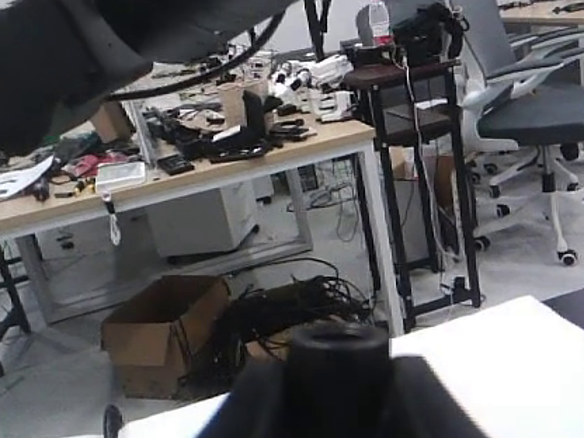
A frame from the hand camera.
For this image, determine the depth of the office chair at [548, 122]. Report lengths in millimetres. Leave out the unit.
2470
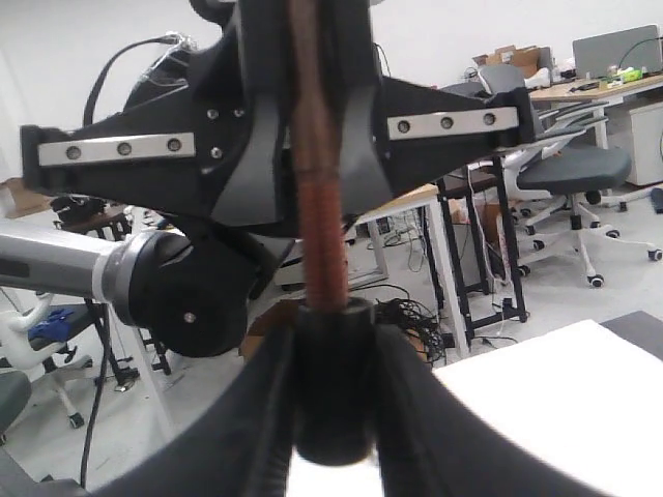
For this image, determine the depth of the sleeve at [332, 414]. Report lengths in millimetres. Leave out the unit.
106
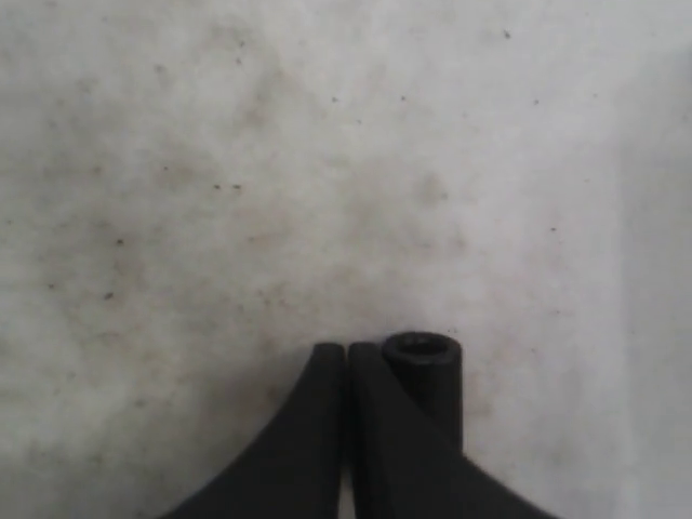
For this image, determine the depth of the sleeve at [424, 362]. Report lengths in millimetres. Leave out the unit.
107
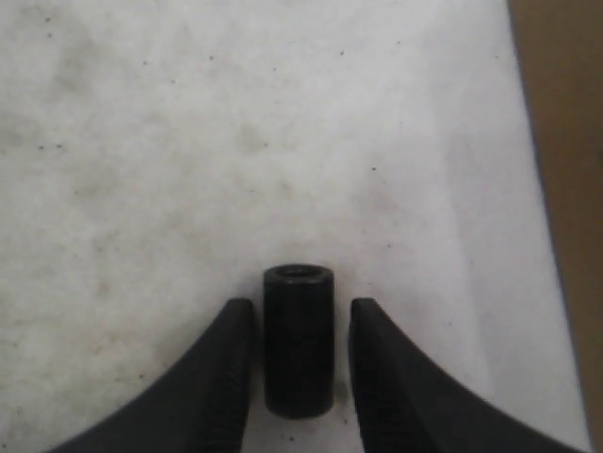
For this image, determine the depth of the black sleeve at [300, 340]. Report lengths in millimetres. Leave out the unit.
102
